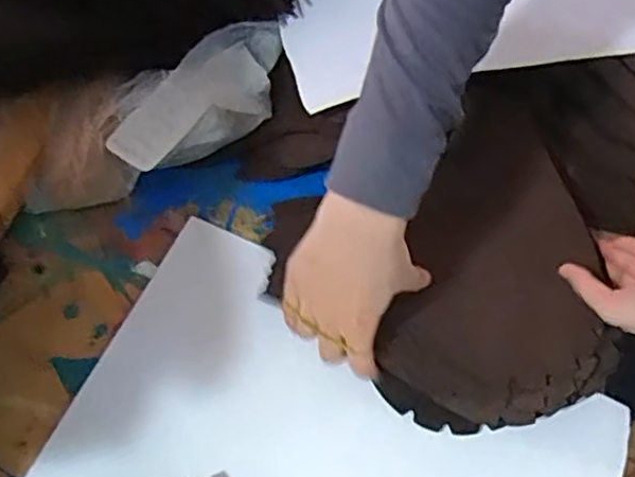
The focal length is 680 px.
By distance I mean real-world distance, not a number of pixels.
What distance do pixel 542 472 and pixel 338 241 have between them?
0.259 m

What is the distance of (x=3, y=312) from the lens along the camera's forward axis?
22.17 inches

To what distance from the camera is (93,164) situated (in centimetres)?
59.2

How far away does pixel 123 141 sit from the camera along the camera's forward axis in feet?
1.939

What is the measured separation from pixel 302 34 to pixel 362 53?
0.200 ft

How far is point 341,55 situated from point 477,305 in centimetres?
24.5

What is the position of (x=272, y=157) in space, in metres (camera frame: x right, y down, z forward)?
(-0.040, -0.073, 0.618)

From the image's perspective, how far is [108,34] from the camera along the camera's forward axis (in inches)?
23.31

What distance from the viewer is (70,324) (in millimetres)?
562

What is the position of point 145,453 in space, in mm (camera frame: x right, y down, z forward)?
(-127, 159, 504)

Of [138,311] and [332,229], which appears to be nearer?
[332,229]

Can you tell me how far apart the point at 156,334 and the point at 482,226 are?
0.280m

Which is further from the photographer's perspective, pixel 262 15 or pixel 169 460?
pixel 262 15

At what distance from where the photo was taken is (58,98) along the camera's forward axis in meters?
0.605

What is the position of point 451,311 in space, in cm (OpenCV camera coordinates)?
(10.6, 5.7, 53.4)

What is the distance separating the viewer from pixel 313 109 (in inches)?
22.46

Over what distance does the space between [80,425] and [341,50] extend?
1.233 ft

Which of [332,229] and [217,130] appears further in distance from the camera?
[217,130]

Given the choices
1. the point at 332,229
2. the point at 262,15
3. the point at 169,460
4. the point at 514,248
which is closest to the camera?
the point at 332,229

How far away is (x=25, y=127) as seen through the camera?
591mm

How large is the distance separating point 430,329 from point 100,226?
0.301 meters

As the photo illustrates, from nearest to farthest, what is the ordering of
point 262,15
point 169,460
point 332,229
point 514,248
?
point 332,229 → point 169,460 → point 514,248 → point 262,15

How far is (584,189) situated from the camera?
623mm
